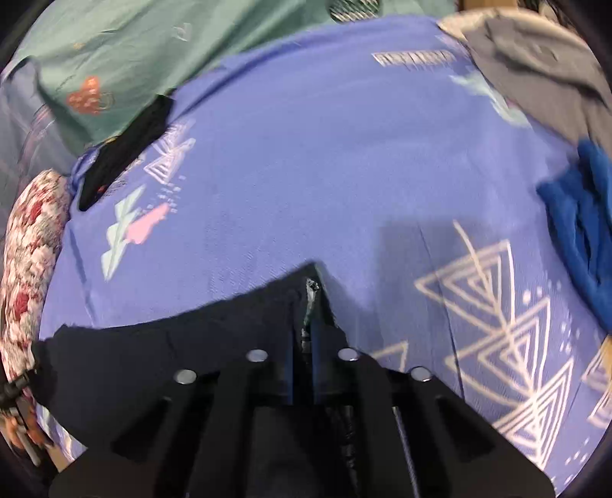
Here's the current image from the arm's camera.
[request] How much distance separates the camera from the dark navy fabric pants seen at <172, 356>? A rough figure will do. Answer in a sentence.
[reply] The depth is 16 cm.
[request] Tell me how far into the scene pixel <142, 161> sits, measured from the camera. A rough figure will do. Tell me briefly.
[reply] 33 cm, roughly.
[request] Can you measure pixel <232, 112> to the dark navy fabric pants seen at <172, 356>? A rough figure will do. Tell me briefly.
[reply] Looks like 33 cm.
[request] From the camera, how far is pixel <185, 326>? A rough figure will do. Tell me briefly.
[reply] Approximately 17 cm.
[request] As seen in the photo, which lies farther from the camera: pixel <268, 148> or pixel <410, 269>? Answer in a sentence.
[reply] Pixel <268, 148> is the farther one.
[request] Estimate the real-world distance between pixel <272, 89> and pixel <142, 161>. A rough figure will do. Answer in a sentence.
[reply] That's roughly 26 cm.
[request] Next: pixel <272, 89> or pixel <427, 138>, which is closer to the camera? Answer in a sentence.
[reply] It's pixel <427, 138>.
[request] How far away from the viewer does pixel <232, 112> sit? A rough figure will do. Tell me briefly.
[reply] 30 cm or so.
